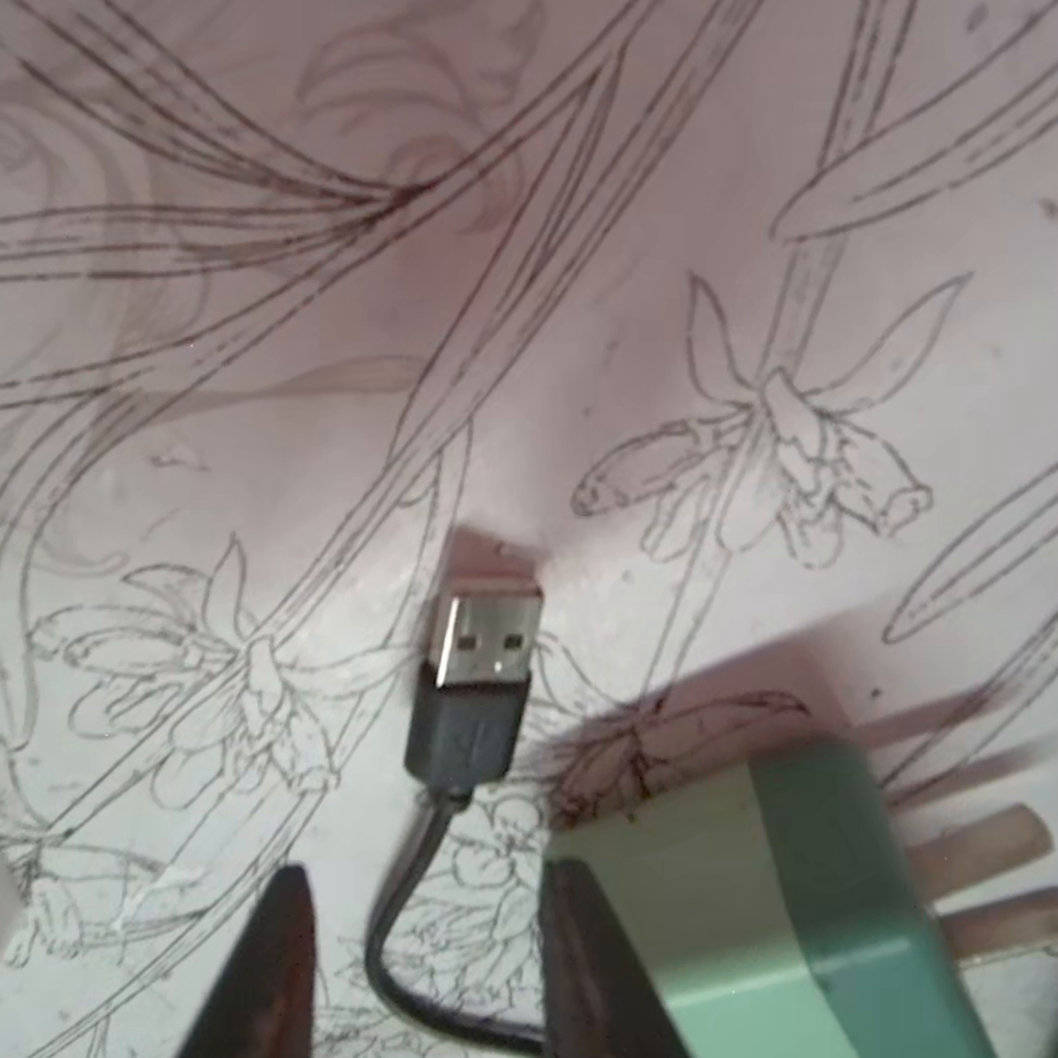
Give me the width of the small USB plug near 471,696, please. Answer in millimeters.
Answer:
14 mm
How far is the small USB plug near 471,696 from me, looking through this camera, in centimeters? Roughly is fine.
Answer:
11 cm
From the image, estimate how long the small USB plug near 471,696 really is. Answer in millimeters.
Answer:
27 mm
